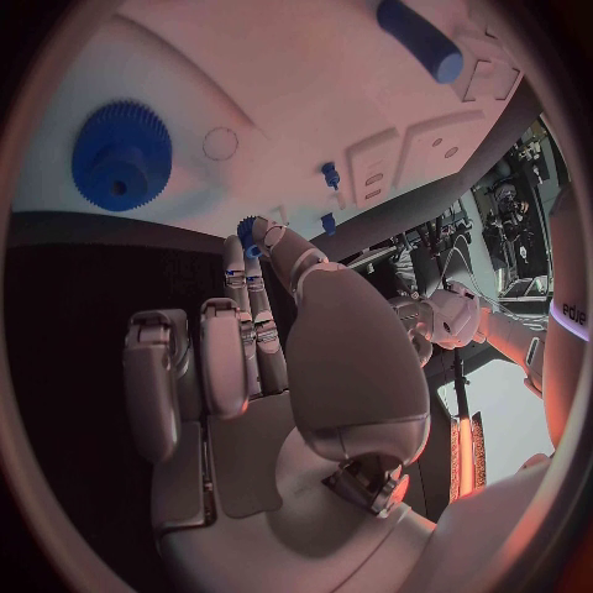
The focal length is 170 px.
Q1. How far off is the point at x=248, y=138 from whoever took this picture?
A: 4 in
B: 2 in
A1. A

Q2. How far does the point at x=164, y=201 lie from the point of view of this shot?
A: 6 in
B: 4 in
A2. B

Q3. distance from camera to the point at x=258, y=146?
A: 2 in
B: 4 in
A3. B

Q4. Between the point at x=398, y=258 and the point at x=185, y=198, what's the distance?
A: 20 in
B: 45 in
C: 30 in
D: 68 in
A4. D

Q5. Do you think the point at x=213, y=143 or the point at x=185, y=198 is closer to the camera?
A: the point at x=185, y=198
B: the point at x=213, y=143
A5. B

